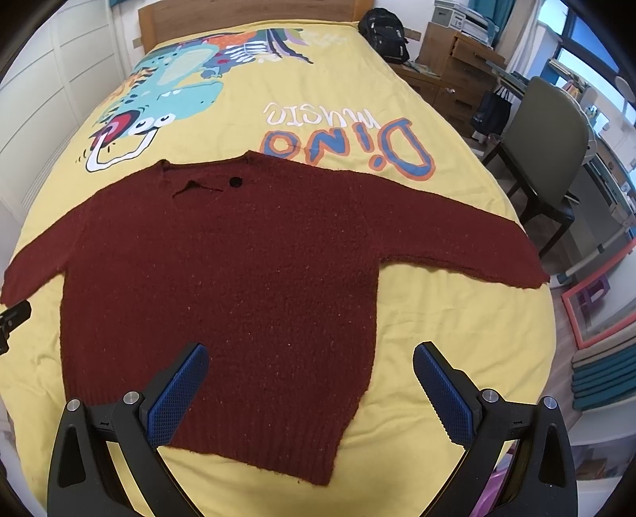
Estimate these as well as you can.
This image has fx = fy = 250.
pixel (398, 205) depth value: 37.3 centimetres
pixel (381, 208) depth value: 36.6 centimetres
pixel (466, 189) depth value: 42.9 centimetres
